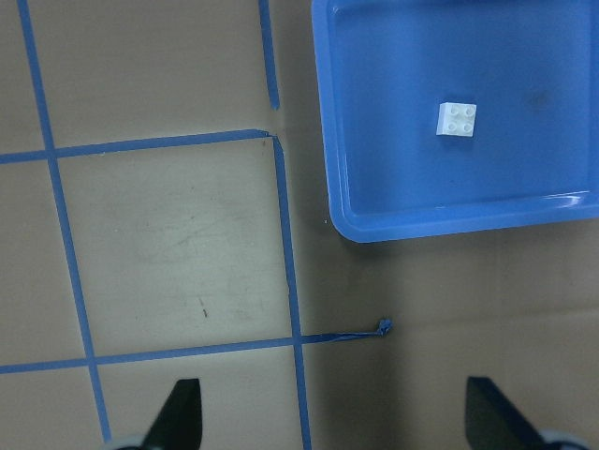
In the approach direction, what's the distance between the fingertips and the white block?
12 inches
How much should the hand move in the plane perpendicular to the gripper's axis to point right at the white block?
6 inches right, 6 inches up
